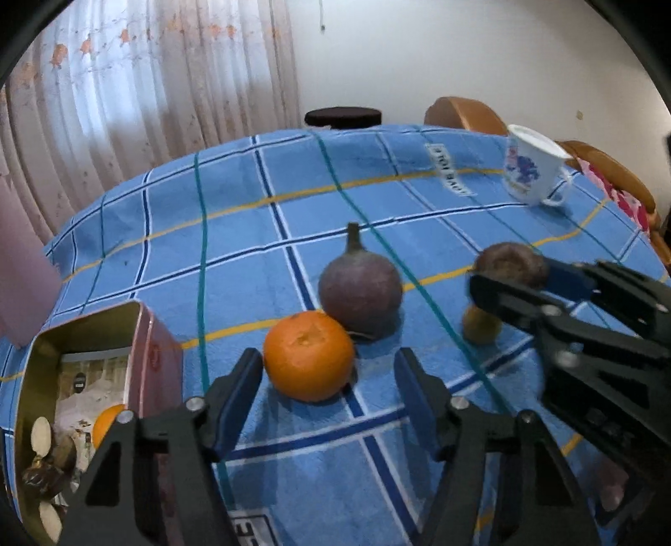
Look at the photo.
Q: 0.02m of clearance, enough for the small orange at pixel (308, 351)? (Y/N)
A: N
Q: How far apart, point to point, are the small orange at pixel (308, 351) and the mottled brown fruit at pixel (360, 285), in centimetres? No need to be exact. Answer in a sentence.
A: The actual distance between the small orange at pixel (308, 351) and the mottled brown fruit at pixel (360, 285) is close to 4cm.
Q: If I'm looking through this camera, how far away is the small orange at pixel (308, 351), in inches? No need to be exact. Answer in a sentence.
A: Seen from the camera, the small orange at pixel (308, 351) lies at a depth of 4in.
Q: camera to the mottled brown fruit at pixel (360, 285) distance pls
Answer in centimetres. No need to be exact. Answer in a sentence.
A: In this image, the depth of the mottled brown fruit at pixel (360, 285) is roughly 13cm.
